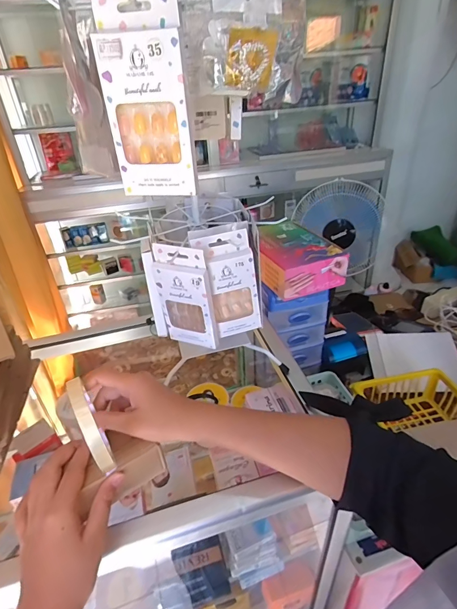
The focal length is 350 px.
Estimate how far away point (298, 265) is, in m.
0.68
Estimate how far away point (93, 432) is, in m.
0.34
